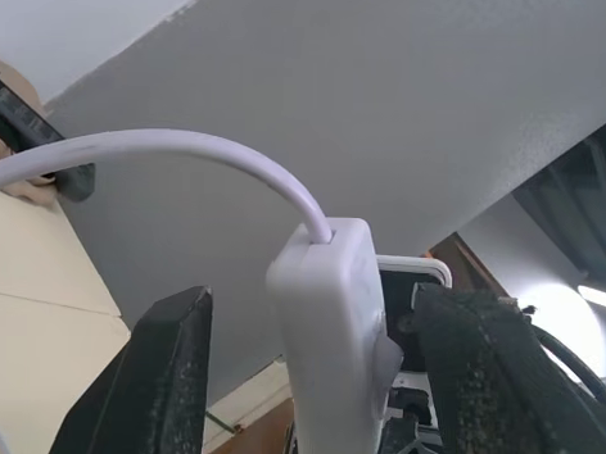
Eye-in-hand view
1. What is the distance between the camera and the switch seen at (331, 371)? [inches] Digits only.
3.5
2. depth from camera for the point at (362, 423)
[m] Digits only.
0.093
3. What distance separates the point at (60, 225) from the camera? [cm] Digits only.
63.2
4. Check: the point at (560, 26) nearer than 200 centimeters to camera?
yes
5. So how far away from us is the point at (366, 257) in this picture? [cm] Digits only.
9.9
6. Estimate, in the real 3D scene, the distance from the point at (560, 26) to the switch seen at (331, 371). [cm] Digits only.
95.1
